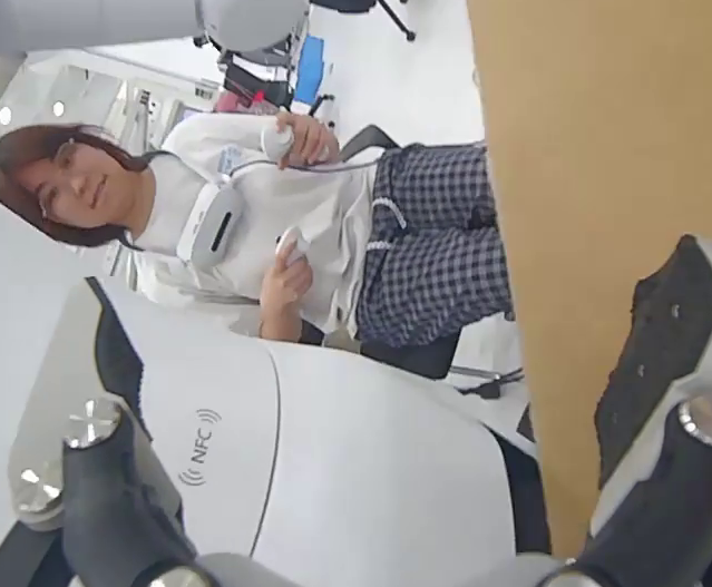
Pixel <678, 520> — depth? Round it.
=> around 6 cm
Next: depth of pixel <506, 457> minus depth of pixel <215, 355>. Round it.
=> around 9 cm
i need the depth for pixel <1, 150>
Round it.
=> around 92 cm
